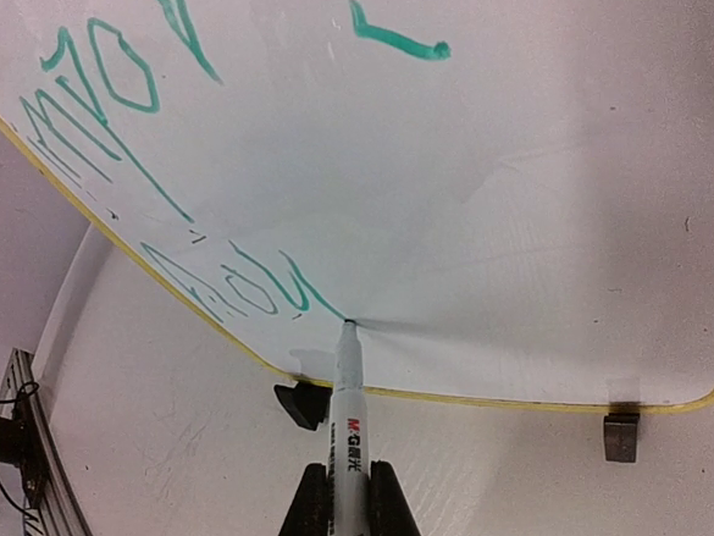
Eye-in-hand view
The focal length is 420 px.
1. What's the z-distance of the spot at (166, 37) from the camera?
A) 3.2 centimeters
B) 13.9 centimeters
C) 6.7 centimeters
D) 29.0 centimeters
C
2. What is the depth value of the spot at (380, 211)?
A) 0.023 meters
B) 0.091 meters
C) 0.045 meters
B
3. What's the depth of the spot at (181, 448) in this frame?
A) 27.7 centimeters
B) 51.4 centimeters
A
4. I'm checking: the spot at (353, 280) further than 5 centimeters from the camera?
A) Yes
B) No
A
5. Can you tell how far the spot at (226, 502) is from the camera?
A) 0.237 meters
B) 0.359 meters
A
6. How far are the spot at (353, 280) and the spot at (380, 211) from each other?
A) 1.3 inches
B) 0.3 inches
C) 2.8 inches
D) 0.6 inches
A
